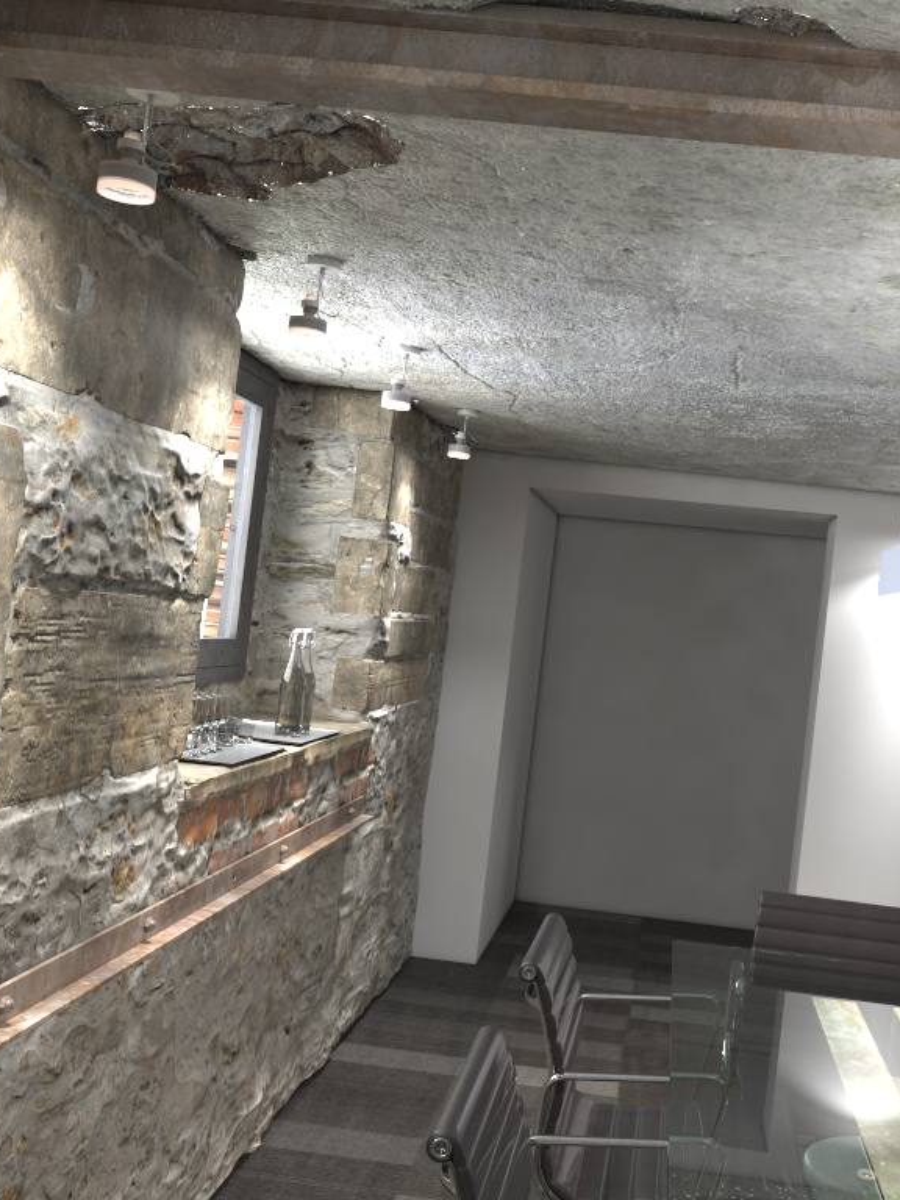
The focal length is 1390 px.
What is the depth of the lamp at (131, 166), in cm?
187.8
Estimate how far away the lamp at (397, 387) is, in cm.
365.5
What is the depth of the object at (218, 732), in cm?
343.8
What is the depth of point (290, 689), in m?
3.808
